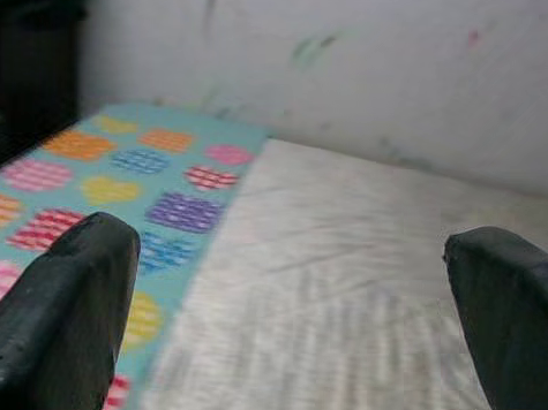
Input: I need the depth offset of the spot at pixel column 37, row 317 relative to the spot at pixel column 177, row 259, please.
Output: -72 cm
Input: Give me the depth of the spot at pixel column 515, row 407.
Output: 8 cm
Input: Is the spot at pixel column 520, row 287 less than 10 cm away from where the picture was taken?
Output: yes
